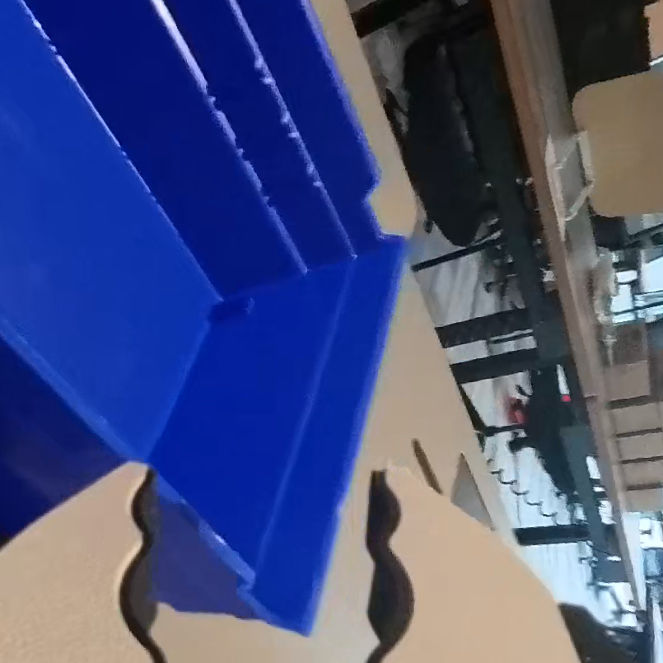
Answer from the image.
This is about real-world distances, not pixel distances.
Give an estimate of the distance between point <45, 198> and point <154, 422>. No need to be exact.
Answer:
10 cm
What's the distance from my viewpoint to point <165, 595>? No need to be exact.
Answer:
20 cm
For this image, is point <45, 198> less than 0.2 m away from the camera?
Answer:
No
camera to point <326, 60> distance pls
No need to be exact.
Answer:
31 cm
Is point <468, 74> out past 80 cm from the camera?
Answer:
Yes
